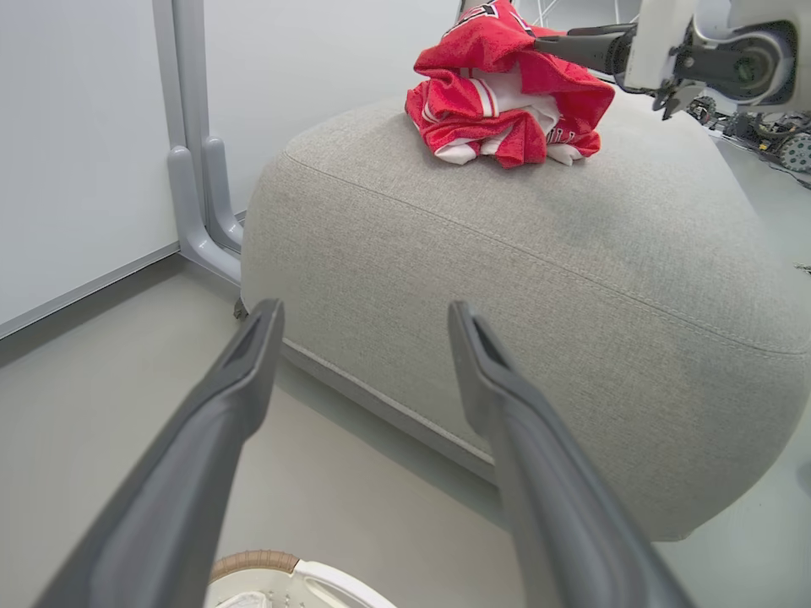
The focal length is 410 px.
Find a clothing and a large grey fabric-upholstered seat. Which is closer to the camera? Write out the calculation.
Clothing: pixel (497, 94), depth ≈ 37.9 cm
Large grey fabric-upholstered seat: pixel (530, 278), depth ≈ 33.7 cm
Comparison: 33.7 < 37.9
Closer: large grey fabric-upholstered seat
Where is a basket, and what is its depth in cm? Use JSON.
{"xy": [285, 582], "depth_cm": 29.7}
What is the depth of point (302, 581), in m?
0.291
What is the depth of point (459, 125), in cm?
38.5
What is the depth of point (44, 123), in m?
0.451
